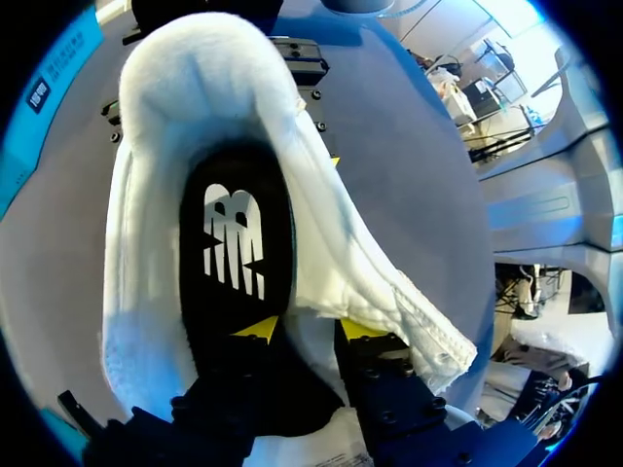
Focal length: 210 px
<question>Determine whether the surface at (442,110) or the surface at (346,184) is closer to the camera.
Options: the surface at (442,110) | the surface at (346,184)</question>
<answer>the surface at (346,184)</answer>
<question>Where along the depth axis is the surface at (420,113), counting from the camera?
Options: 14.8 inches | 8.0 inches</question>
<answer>8.0 inches</answer>
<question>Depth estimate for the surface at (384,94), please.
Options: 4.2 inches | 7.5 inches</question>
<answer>7.5 inches</answer>
